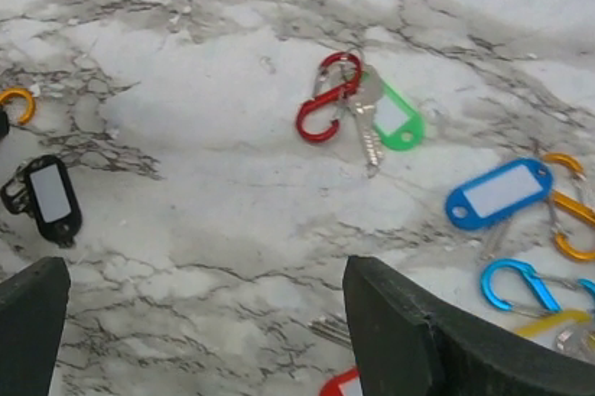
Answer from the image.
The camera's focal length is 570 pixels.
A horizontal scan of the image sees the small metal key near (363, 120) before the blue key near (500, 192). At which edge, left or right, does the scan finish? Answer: right
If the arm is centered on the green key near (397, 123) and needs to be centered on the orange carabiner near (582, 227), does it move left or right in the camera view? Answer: right
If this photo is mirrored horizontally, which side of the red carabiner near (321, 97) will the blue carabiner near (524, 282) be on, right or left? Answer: left
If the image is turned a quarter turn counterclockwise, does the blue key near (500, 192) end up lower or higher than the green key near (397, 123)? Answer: higher
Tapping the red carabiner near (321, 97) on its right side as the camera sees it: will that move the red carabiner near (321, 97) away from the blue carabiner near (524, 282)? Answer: yes
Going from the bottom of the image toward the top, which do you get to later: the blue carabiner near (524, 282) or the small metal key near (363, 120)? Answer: the small metal key
